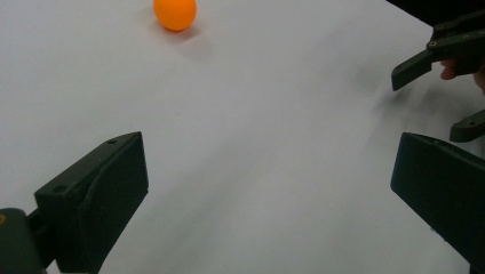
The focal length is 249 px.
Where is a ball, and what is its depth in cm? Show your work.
Pixel: (175, 14)
Opposite edges: (155, 15), (195, 15)
Span in the image = 195 - 155 = 40 px
Physical span ≈ 3.6 cm
Depth = focal length × physical span / span in the image = 249 × 3.6 / 40 = 22.4 cm
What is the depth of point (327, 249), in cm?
17.0
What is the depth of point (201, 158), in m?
0.184
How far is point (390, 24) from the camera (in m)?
0.357
